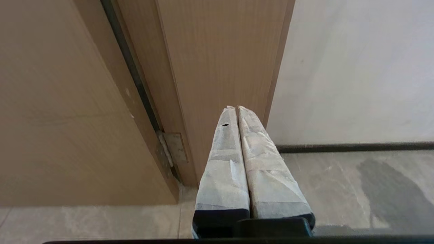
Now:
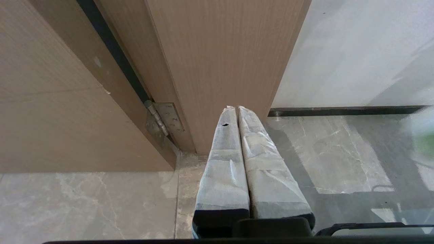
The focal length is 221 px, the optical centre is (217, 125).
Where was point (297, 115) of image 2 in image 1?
[291, 152]
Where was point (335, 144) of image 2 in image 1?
[329, 179]
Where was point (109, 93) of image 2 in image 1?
[133, 116]
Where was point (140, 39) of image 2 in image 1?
[159, 77]
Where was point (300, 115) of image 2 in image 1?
[295, 152]
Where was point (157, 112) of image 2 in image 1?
[166, 142]
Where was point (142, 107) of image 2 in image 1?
[154, 135]
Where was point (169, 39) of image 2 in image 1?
[182, 77]
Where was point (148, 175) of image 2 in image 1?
[151, 209]
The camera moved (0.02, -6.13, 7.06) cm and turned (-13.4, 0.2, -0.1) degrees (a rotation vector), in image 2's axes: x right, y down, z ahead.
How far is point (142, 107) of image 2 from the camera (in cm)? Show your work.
Match in image 1: (154, 135)
Lens distortion: small
Corrected for the turn = (154, 135) rotated by (13.4, -0.2, 0.1) degrees = (152, 83)
Shift in y = 83 − 107 = -24 px
Pixels from centre = 83 − 125 = -42 px
Depth = (focal length × move down − pixels from centre × move ahead) / shift = (221 × (-6.13) − (-42) × 7.06) / (-24) = (-1354.73 − (-296.52)) / (-24) = -1058.21 / (-24) = 44.1 cm
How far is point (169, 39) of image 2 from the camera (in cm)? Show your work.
Match in image 1: (182, 77)
Lens distortion: small
Corrected for the turn = (182, 77) rotated by (13.4, -0.2, 0.1) degrees = (178, 19)
Shift in y = 19 − 39 = -20 px
Pixels from centre = 19 − 125 = -106 px
Depth = (focal length × move down − pixels from centre × move ahead) / shift = (221 × (-6.13) − (-106) × 7.06) / (-20) = (-1354.73 − (-748.36)) / (-20) = -606.37 / (-20) = 30.3 cm
